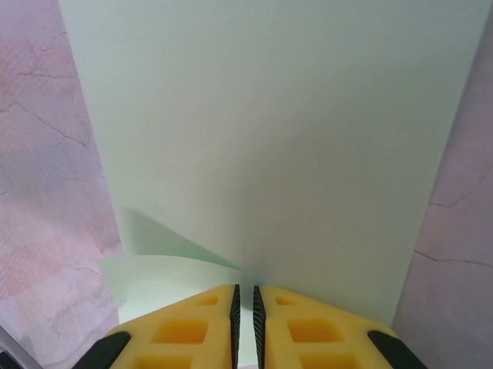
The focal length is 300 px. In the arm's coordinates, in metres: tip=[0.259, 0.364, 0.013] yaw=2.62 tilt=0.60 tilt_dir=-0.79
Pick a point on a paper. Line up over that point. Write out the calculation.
Paper: pixel (270, 138)
Going straight down, the gripper lands at: (250, 296)
Gap right in the image ≈ 0.007 m
Gap up in the image ≈ 0.049 m
Image right, in the arm's axes = (cos(yaw), sin(yaw)) = (cos(2.62), sin(2.62)) = (-0.867, 0.498)
Image up, in the arm's axes = (-sin(yaw), cos(yaw)) = (-0.498, -0.867)
Move = gap right × image right + gap up × image up = 0.007 × (-0.867, 0.498) + 0.049 × (-0.498, -0.867) = (-0.030, -0.039) m
New position = tip + move = (0.259, 0.364) + (-0.030, -0.039) = (0.229, 0.325) m
Length of the move = √((-0.030)² + (-0.039)²) = 0.049 m
Lined up to begin with (within 0.02 m)? 0.049 ≥ 0.02, so no
